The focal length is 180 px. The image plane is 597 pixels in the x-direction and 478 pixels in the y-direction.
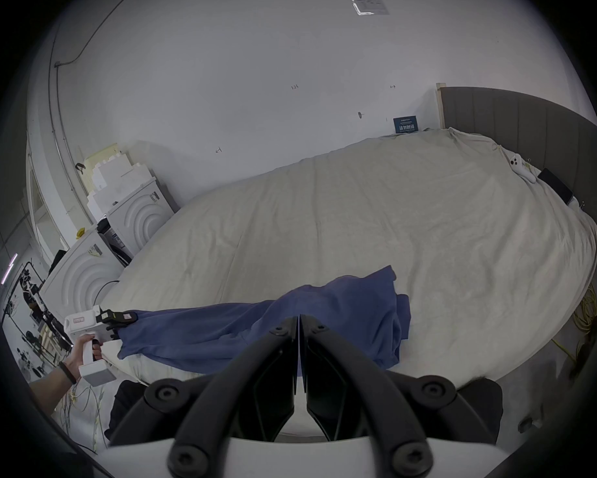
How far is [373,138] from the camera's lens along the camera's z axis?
101.0cm

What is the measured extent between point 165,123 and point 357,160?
1.41 m

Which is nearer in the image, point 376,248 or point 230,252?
point 376,248

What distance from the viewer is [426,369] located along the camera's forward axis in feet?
0.51

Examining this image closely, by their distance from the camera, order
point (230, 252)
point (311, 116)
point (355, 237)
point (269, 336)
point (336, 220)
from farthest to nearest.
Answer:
point (311, 116) > point (230, 252) > point (336, 220) > point (355, 237) > point (269, 336)

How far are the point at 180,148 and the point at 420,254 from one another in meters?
1.58

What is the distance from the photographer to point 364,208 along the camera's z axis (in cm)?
44.7

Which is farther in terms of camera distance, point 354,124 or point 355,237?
point 354,124

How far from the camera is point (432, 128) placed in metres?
0.91

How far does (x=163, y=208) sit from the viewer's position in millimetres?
1223

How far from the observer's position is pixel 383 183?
51.1cm

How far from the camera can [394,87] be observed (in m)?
0.80

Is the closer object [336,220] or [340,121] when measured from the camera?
[336,220]

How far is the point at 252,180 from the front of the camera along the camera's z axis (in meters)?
1.04

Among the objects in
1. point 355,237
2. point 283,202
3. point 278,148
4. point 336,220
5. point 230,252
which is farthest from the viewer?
point 278,148

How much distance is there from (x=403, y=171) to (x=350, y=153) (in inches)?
15.68

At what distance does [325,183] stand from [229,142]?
2.869 feet

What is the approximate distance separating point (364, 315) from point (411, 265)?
0.15 m

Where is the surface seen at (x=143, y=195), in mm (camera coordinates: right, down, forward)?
(-1152, -316, 1034)

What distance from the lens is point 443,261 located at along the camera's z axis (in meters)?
0.26

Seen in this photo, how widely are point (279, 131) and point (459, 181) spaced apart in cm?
104.0

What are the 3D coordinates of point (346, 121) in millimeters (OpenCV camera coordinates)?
(303, -740, 991)

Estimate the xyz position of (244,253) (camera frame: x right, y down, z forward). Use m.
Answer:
(-0.140, 0.037, 0.467)
